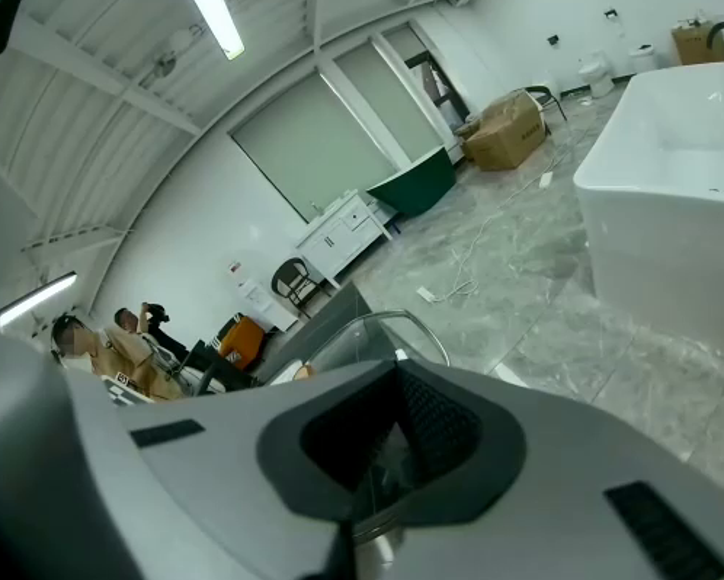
From where the picture was taken, the spot at pixel 230,153 is about 2.50 m away.
Straight-line distance, the spot at pixel 486,351 to the spot at pixel 511,210: 1.23 m.
From the viewpoint of this photo, the spot at pixel 276,95 is 2.28 m away.
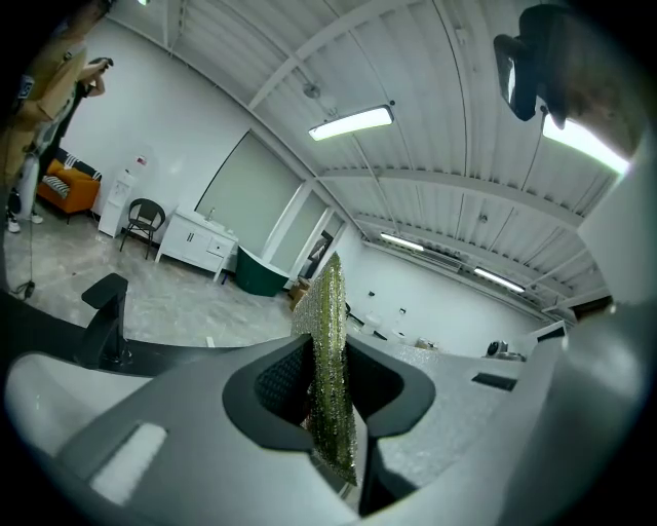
From where the picture was taken, the spot at pixel 370,217 is about 4.21 m away.
Straight-line distance, the spot at pixel 433,249 to the spot at pixel 263,248: 4.31 m.
From the viewpoint of this photo, the spot at pixel 263,248 is 3.28 m away.
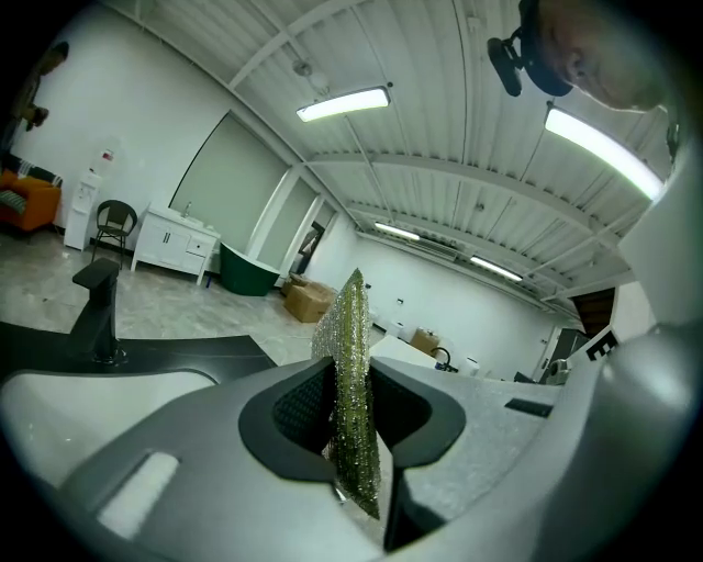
From where the picture was taken, the spot at pixel 303,326 is about 2.66 m away.
Straight-line distance, the spot at pixel 403,343 to the spot at pixel 278,161: 3.88 m.
From the viewpoint of this photo, the spot at pixel 328,251 is 4.96 m away.
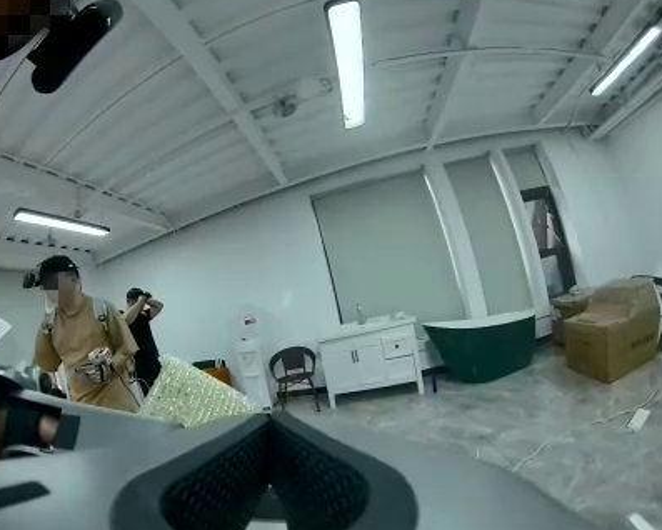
From where the picture was taken, the spot at pixel 207,250 is about 3.36 m away.
Straight-line distance, the spot at pixel 331,409 to the spot at pixel 145,190: 3.38 m.
From the viewpoint of this photo, the spot at pixel 491,339 is 2.32 m away.
